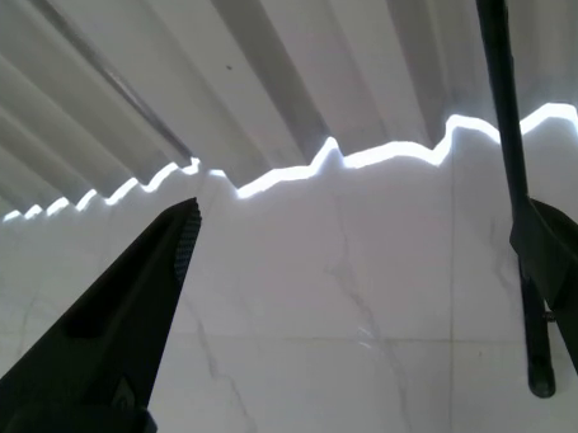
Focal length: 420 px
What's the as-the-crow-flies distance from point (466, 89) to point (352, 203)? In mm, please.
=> 383 millimetres.
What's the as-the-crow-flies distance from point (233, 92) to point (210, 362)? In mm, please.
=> 670 millimetres.
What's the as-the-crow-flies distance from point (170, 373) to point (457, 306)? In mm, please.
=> 697 millimetres.
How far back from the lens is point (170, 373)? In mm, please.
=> 1027 millimetres.
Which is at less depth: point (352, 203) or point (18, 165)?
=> Point (352, 203).
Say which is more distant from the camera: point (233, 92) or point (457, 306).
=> Point (233, 92).
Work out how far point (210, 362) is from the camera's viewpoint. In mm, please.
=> 992 millimetres.
